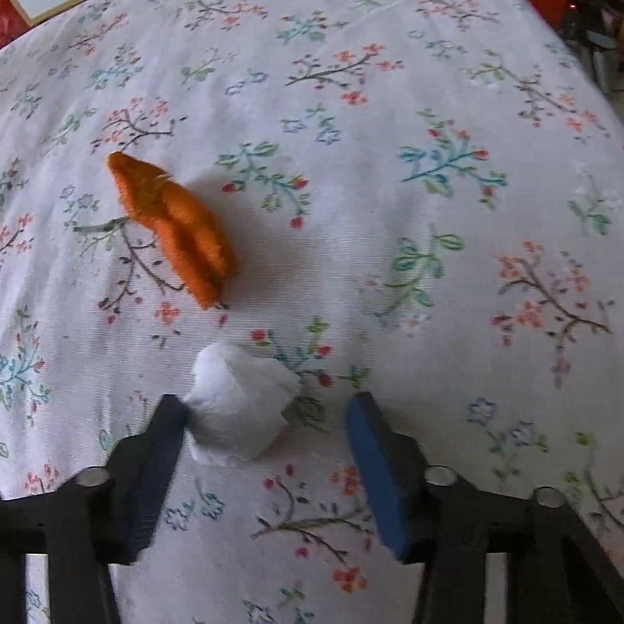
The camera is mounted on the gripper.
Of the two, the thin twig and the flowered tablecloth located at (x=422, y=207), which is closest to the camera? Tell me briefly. Pretty sure it's the flowered tablecloth.
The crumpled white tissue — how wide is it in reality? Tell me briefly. Looks like 0.032m.
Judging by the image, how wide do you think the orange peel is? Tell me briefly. Best guess: 0.021m.
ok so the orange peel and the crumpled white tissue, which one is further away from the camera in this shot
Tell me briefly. The orange peel is more distant.
